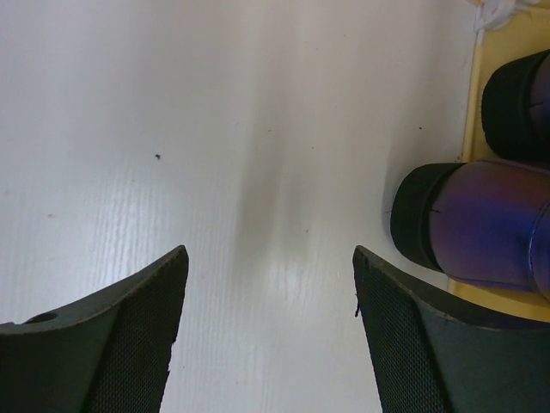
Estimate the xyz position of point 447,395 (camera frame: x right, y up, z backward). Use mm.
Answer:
(37, -39, -70)

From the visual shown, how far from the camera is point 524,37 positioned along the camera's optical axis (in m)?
0.238

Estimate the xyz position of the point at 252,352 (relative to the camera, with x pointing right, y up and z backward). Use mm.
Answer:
(-15, -103, -238)

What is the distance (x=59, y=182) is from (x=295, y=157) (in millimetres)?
154

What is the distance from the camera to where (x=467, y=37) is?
9.34 inches

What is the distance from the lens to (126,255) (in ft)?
0.728

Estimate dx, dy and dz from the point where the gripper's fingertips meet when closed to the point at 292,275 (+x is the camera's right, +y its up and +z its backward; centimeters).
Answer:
(1.5, -2.7, -8.8)

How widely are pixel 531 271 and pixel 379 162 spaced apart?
116 millimetres

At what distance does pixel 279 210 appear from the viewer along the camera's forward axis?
232 millimetres

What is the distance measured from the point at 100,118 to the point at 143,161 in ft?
0.122

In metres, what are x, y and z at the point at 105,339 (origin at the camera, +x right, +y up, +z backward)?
(-0.038, -0.030, -0.076)

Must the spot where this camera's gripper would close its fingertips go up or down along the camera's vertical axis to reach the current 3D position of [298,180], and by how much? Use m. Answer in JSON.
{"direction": "up", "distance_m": 0.039}

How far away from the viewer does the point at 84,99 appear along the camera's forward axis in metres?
0.211

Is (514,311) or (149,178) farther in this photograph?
(514,311)

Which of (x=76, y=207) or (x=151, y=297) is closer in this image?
(x=151, y=297)

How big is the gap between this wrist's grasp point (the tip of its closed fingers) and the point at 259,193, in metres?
0.086

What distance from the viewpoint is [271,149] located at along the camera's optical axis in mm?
228

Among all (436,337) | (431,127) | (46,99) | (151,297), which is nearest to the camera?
(436,337)

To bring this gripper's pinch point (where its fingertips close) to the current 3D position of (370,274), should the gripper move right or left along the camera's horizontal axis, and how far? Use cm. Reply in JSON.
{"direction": "right", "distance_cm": 3.7}

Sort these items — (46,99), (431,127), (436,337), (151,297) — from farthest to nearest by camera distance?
(431,127) > (46,99) > (151,297) > (436,337)

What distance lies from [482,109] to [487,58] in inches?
1.46

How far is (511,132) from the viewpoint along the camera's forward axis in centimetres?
22.0

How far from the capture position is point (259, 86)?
223 millimetres

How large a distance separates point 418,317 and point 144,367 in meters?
0.078

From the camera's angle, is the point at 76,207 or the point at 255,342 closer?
the point at 76,207

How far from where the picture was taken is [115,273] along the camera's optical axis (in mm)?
222

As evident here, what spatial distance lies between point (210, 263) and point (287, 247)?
54 mm
